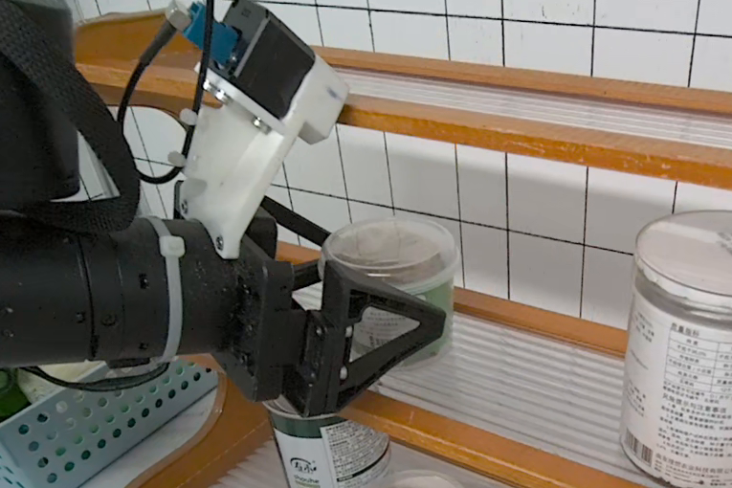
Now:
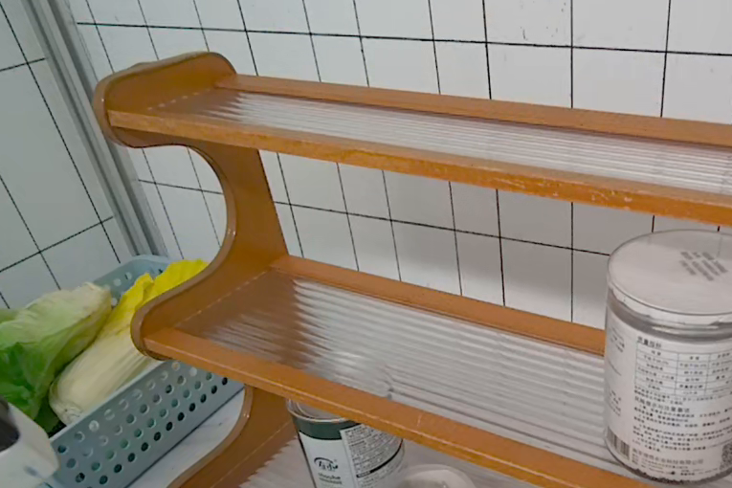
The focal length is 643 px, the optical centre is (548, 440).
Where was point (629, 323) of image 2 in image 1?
[662, 308]
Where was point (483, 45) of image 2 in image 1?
[499, 22]
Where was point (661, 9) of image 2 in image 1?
out of view
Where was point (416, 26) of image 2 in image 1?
[429, 0]
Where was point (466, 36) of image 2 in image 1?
[481, 12]
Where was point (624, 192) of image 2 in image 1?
[659, 155]
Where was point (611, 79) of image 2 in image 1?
[635, 59]
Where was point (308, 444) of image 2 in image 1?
[285, 444]
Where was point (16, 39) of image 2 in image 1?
hidden
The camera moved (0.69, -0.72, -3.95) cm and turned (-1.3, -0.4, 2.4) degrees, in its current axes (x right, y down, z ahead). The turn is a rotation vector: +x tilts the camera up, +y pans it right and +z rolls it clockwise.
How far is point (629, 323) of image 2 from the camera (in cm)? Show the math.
Match in image 1: (662, 308)
Lens distortion: small, but non-square pixels can throw off triangulation
Depth by eye ~ 30.3 cm
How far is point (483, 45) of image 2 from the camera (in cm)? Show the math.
Match in image 1: (499, 22)
Lens distortion: small, but non-square pixels can throw off triangulation
Depth by eye ~ 54.3 cm
